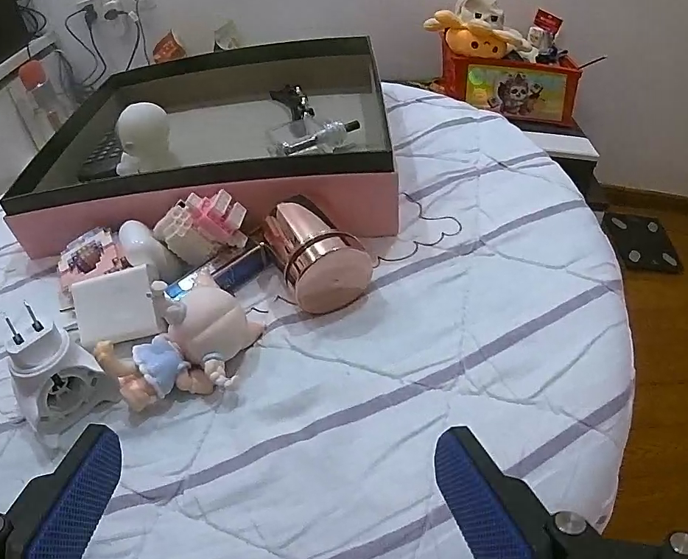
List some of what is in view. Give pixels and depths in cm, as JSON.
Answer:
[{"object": "doll", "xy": [196, 338], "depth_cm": 20.6}, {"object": "rose-gold tin", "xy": [321, 261], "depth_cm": 22.2}, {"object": "pink box", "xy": [333, 204], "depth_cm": 26.8}]

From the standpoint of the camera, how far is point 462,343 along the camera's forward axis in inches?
8.83

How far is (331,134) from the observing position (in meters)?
0.33

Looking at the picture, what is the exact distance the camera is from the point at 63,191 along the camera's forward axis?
0.26 meters

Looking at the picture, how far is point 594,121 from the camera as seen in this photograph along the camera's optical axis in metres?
1.23

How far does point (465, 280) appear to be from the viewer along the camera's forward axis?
254mm

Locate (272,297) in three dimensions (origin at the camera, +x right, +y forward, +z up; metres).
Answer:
(-0.040, 0.255, -0.010)

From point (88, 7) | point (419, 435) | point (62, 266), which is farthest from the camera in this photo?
point (88, 7)

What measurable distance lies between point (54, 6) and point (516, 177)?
141.1 cm

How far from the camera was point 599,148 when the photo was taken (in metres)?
1.29

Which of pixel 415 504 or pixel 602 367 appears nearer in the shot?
pixel 415 504

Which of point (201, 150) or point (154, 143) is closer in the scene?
point (154, 143)

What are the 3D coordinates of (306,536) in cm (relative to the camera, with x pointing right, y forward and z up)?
(-1.2, 16.1, -10.3)

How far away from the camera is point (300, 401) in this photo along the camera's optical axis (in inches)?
8.10

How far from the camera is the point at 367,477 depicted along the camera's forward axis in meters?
0.18

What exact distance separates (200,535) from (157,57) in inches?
47.36

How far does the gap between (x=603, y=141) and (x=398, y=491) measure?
148.9 cm

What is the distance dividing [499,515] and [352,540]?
102 millimetres
